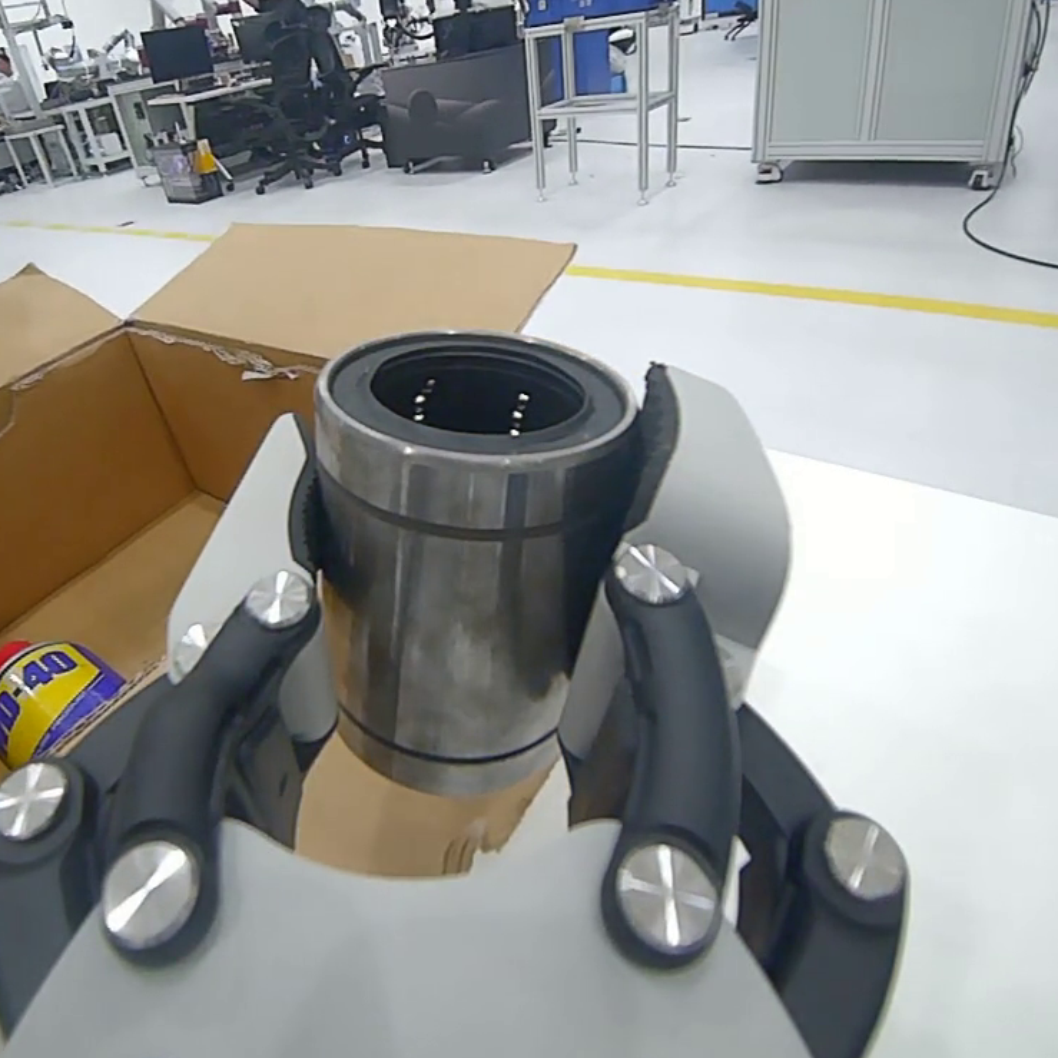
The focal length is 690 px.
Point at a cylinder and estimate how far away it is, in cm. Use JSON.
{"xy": [478, 466], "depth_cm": 8.9}
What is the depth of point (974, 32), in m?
2.222
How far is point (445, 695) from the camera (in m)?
0.107
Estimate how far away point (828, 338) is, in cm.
174.9
